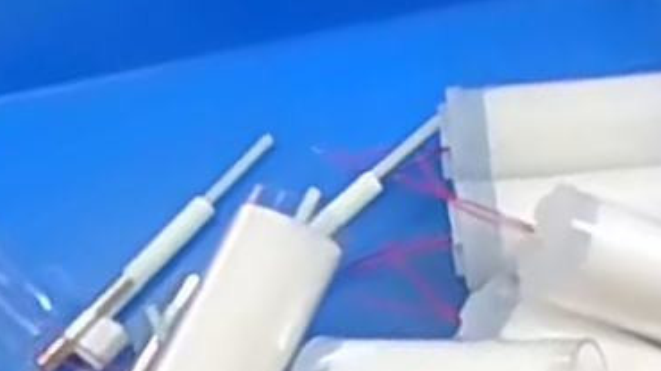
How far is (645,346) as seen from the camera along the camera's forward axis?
0.747 feet

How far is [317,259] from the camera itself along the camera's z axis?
23.6 cm

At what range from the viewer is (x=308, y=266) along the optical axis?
235mm

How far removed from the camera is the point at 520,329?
0.749 feet

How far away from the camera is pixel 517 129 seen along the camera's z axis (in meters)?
0.258

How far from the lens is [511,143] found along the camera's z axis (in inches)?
10.11

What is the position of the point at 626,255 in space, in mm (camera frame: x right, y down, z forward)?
(50, 12, 223)

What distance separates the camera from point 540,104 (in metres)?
0.259

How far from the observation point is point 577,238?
223 millimetres

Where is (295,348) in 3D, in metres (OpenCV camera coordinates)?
(-0.006, 0.028, 0.235)

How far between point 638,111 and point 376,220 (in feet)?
0.182

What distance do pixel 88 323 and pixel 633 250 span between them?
4.10 inches

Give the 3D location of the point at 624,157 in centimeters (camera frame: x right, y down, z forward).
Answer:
(5.7, -0.5, 25.5)

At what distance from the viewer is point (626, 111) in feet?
0.842
